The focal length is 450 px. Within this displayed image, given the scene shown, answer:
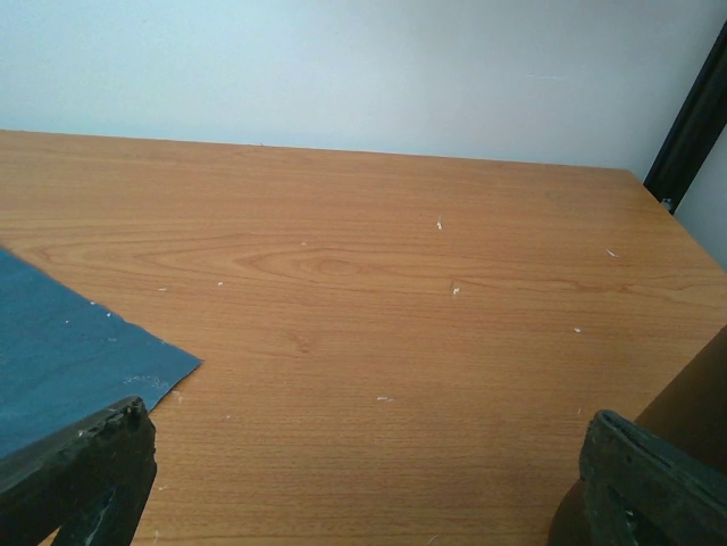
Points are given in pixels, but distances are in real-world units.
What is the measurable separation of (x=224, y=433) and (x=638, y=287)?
28.3 centimetres

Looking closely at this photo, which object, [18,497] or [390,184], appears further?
[390,184]

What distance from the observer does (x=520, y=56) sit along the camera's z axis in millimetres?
404

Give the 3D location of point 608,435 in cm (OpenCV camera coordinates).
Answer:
(4.5, 3.0, 8.1)

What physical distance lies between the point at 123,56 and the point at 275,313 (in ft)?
1.055

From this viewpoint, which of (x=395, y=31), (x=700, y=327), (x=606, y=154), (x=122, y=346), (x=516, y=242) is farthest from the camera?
(x=606, y=154)

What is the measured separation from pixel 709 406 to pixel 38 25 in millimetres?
546

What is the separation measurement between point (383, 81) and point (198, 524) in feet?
1.256

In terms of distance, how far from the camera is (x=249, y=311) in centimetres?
26.8

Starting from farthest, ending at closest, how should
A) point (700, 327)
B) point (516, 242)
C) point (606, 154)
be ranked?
point (606, 154) > point (516, 242) > point (700, 327)

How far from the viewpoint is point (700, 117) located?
0.418m

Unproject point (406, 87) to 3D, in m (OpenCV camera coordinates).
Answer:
(0.041, -0.175, 0.423)

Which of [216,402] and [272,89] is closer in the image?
[216,402]

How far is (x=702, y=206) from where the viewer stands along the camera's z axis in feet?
1.405

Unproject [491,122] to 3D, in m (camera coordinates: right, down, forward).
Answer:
(0.128, -0.148, 0.442)

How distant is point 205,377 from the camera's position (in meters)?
0.229

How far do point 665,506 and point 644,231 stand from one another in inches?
14.12

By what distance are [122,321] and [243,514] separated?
0.454 ft

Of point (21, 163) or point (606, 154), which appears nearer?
point (21, 163)

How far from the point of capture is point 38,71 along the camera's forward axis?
0.427 metres

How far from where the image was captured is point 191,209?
0.352 m

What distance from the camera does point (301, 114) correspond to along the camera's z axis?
0.443 meters

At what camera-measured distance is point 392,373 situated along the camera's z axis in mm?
238
